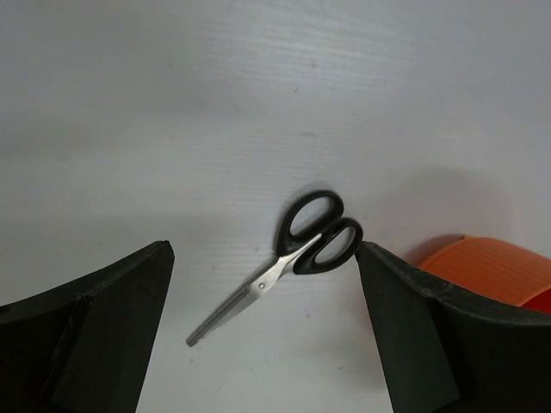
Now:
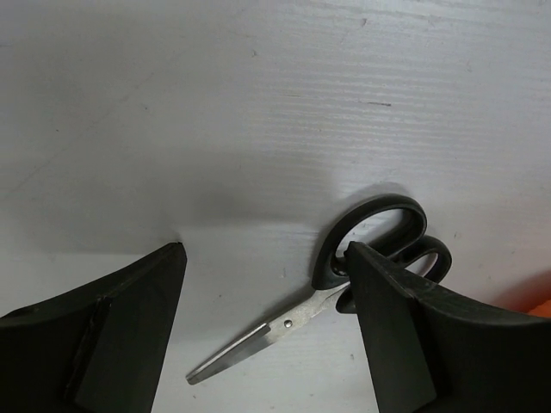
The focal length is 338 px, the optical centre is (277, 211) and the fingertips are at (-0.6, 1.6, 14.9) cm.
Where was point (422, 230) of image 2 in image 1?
[342, 210]
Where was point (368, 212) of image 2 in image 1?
[307, 200]
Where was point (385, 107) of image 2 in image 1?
[311, 136]
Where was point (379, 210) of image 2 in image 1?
[313, 198]
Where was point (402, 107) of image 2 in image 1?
[322, 136]
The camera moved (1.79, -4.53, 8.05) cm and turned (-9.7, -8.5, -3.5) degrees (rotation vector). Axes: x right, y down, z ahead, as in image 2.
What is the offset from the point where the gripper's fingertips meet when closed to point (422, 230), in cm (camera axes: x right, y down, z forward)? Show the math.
Match in image 1: (342, 210)
Lens distortion: small
Without the rotation = (342, 210) rotated by (9.7, 8.5, 3.5) degrees = (399, 157)
Parallax in y = 157 − 230 = -73 px
Pixels from centre = 157 − 211 = -54 px
Depth = (focal length × move down − pixels from centre × move ahead) / parallax = (338 × (-4.53) − (-54) × 8.05) / (-73) = (-1531.14 − (-434.7)) / (-73) = -1096.44 / (-73) = 15.0 cm
Right of the camera = (x − centre x) × depth / focal length = (422 − 277) × 15.0 / 338 = 6.4 cm
Down from the camera = (y − centre y) × depth / focal length = (230 − 211) × 15.0 / 338 = 0.8 cm
Offset = (right, down, depth) − fingertips = (6.4, 0.8, 15.0) − (-0.6, 1.6, 14.9) = (7.0, -0.8, 0.1) cm
Would the fingertips close on that exact spot? no
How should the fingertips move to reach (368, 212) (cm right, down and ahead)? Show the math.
Match in image 1: (307, 200)
Lens distortion: small
Without the rotation = (307, 200) rotated by (9.7, 8.5, 3.5) degrees = (362, 144)
Parallax in y = 144 − 212 = -68 px
Pixels from centre = 144 − 211 = -67 px
Depth = (focal length × move down − pixels from centre × move ahead) / parallax = (338 × (-4.53) − (-67) × 8.05) / (-68) = (-1531.14 − (-539.35)) / (-68) = -991.79 / (-68) = 14.6 cm
Right of the camera = (x − centre x) × depth / focal length = (368 − 277) × 14.6 / 338 = 3.9 cm
Down from the camera = (y − centre y) × depth / focal length = (212 − 211) × 14.6 / 338 = 0.0 cm
Offset = (right, down, depth) − fingertips = (3.9, 0.0, 14.6) − (-0.6, 1.6, 14.9) = (4.5, -1.6, -0.3) cm
Would the fingertips close on that exact spot? maybe
